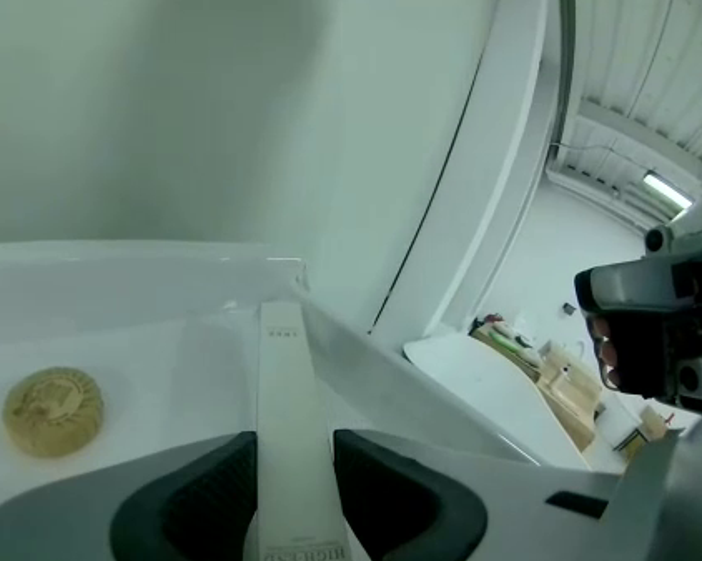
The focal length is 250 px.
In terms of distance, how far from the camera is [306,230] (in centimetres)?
50.2

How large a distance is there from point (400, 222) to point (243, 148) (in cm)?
58.2

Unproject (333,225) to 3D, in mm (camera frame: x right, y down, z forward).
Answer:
(-37, -123, 560)

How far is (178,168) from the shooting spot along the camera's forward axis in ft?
0.847

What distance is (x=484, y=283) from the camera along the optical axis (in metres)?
1.806

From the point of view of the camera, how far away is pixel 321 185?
18.58 inches

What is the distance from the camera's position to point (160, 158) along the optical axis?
0.770 feet

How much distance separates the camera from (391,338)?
1.076 meters

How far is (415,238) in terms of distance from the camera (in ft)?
3.223

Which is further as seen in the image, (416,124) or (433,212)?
(433,212)

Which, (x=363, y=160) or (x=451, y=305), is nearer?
(x=363, y=160)

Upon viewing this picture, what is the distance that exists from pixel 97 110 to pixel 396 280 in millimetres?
1000

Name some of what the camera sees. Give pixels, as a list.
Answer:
- long white box (291, 453)
- round yellow soap (55, 410)

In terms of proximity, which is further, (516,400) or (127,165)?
(516,400)

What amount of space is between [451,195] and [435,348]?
626mm

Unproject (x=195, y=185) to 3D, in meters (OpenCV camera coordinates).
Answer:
(-0.199, -0.133, 0.285)

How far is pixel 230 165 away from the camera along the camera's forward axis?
1.025 ft

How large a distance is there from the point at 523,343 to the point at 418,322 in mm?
1357
